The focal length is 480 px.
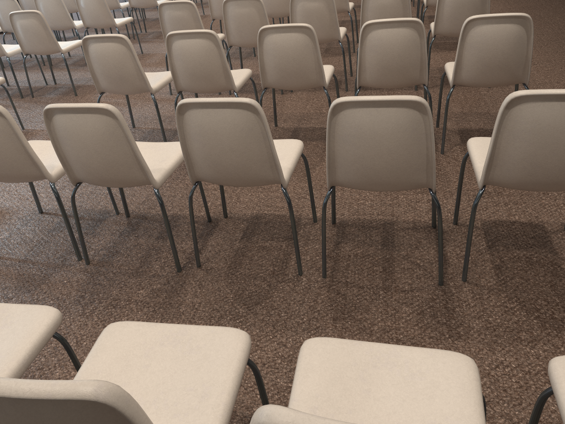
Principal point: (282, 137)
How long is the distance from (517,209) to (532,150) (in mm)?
922

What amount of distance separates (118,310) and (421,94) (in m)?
2.95

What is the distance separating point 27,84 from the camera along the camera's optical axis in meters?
5.53

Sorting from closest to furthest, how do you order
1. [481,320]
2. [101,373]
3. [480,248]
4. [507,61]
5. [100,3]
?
[101,373] < [481,320] < [480,248] < [507,61] < [100,3]

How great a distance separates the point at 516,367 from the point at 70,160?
1.95 metres

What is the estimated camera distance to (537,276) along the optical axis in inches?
81.7

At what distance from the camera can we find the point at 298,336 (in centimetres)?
191

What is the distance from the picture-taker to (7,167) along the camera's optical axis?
225 cm

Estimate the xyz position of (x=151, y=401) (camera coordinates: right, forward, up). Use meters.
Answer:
(-0.33, 1.21, -0.66)

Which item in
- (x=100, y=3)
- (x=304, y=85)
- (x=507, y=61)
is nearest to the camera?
(x=507, y=61)

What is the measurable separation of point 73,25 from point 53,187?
13.8 feet

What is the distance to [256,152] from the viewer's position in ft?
6.41

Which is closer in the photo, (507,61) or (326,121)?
(507,61)

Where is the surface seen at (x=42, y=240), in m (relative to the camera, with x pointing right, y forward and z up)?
(-1.33, 2.68, -0.57)

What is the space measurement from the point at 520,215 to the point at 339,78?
2.50 m

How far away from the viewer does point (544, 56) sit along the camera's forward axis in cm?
466

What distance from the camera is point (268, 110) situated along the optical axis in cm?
409

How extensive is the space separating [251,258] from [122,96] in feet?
9.91

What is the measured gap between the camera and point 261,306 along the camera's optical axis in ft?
6.81

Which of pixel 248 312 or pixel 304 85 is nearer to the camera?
pixel 248 312

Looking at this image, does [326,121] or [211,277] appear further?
[326,121]

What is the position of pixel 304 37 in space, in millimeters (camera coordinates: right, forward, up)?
(136, 2943, 608)

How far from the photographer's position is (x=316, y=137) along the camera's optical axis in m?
3.52
